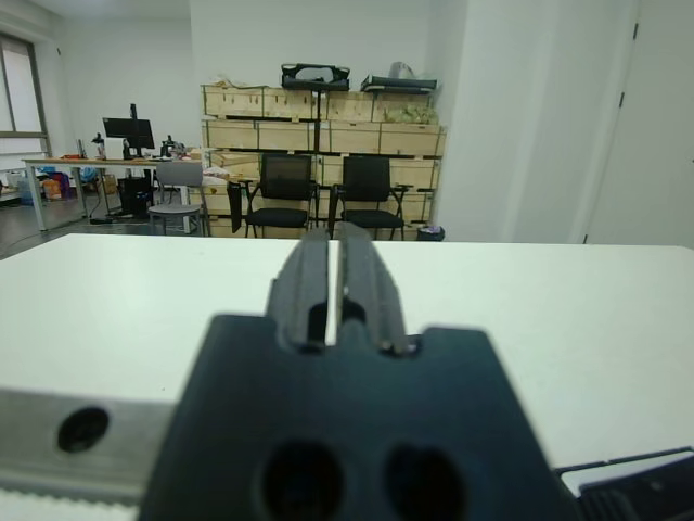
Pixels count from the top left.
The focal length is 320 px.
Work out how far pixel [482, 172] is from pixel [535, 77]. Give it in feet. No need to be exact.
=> 2
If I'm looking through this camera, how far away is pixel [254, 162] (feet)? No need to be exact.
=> 10
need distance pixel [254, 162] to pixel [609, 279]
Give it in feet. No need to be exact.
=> 9
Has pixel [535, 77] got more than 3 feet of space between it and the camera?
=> Yes
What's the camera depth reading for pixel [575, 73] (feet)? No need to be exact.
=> 7
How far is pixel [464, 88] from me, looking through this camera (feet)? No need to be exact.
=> 8
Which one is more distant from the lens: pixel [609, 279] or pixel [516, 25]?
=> pixel [516, 25]
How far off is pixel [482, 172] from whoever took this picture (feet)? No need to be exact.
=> 8
